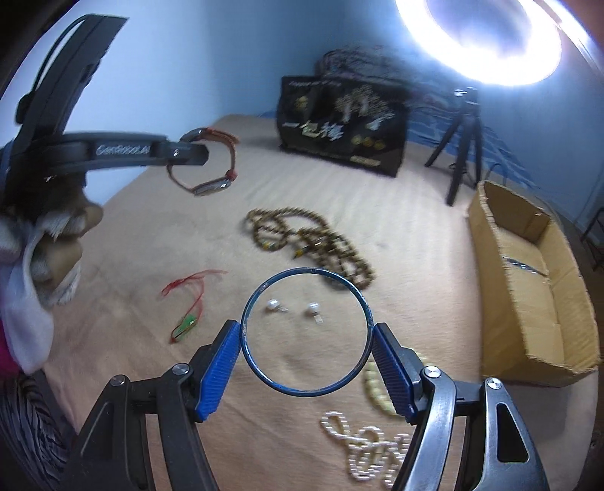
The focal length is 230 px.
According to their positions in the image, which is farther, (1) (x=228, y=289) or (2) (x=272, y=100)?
(2) (x=272, y=100)

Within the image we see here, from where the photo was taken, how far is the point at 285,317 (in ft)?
0.648

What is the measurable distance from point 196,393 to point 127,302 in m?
0.220

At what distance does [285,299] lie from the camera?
0.209 m

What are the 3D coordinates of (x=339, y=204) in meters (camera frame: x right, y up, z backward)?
(0.047, 0.077, -0.298)

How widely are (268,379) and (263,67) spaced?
89.6 centimetres

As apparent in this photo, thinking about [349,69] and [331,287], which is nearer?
[331,287]

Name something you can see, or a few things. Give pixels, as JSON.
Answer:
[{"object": "blue bangle", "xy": [305, 393]}]

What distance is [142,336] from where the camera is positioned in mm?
183

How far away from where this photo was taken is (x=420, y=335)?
0.589 feet

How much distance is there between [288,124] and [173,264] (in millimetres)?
316

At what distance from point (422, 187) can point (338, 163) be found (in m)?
0.151

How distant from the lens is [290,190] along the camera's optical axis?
32.2cm

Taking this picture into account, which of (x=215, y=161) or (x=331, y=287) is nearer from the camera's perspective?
(x=331, y=287)

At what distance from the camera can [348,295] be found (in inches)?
8.25

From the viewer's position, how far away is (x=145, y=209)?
315mm

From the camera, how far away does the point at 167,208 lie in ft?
1.021

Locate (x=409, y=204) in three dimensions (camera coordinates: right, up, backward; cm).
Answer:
(15.2, 8.4, -30.2)
